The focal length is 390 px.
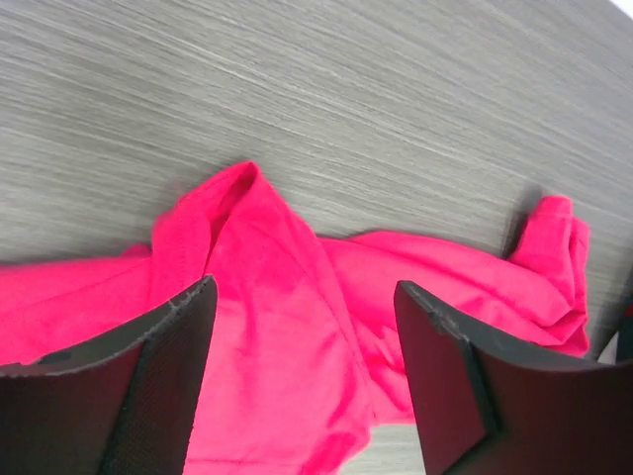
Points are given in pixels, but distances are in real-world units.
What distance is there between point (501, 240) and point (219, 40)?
0.987 ft

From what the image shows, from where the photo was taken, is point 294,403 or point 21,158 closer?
point 21,158

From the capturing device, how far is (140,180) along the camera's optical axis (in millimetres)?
245

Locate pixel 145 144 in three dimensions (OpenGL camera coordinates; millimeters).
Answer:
(-108, 60, -244)

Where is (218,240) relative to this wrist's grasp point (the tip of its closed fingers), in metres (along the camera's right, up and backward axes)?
(-0.060, 0.017, -0.100)

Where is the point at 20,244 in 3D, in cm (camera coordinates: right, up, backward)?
(-17.4, -0.3, -22.5)

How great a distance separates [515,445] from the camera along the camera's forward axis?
67mm

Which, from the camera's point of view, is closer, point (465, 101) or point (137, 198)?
point (137, 198)

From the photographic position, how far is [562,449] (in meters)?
0.058

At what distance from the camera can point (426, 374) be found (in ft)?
0.367

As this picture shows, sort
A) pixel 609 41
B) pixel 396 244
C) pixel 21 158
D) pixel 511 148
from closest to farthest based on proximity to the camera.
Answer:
pixel 21 158
pixel 396 244
pixel 511 148
pixel 609 41

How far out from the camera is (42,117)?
221 mm

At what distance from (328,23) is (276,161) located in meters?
0.108

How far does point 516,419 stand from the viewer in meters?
0.065

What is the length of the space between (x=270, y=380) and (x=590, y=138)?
0.403 meters

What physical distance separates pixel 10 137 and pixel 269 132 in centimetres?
15.2

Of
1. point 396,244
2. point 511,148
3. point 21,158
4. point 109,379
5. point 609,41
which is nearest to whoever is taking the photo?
point 109,379

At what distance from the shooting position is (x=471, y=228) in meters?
0.355

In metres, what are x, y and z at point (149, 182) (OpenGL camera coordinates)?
(-0.107, 0.036, -0.248)

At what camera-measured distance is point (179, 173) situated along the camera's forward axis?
25.4cm

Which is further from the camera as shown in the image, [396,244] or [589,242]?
[589,242]

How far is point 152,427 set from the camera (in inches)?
3.40

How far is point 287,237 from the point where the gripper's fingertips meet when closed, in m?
0.118

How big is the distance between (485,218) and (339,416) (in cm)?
21.8

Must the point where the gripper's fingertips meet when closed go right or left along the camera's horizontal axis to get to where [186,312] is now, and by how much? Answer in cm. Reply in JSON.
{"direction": "left", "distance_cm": 3.4}

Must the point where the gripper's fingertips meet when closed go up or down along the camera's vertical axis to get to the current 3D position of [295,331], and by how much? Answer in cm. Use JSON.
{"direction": "down", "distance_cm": 4.6}

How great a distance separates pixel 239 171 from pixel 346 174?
86 mm
